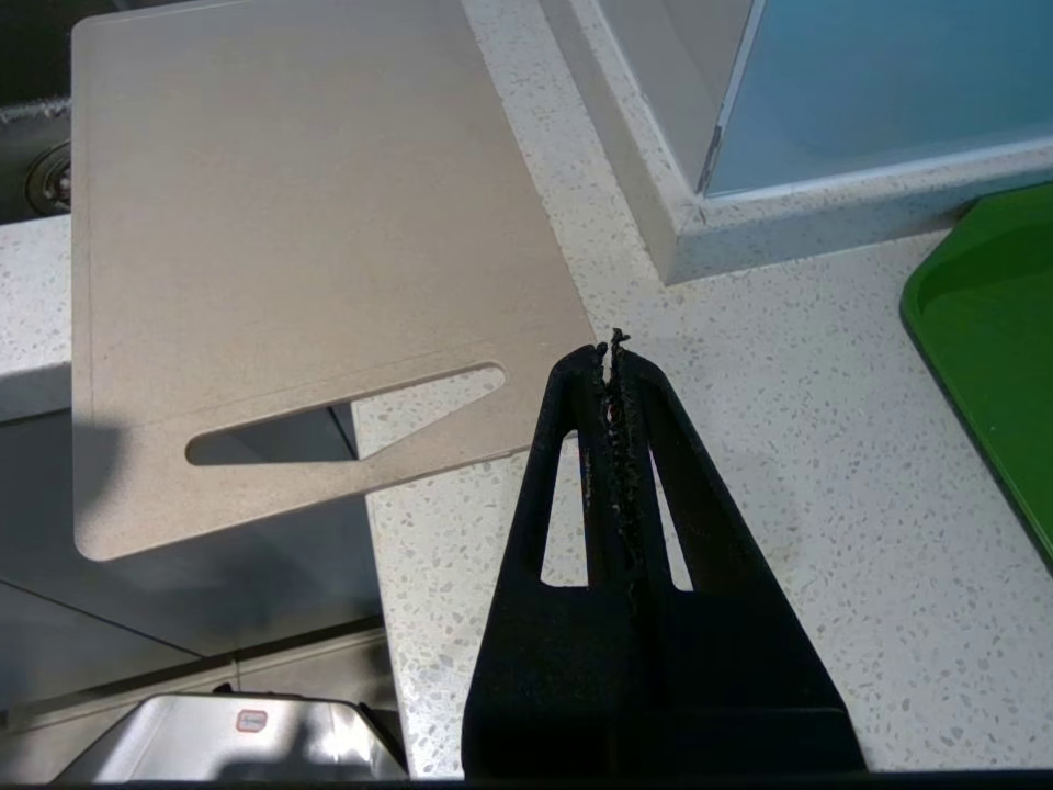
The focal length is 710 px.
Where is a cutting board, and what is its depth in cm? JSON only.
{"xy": [318, 261], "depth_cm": 37.2}
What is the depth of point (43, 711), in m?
1.116
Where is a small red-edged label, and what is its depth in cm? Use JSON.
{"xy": [250, 717], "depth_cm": 87.2}
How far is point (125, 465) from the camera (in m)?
0.316
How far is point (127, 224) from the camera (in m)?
0.385
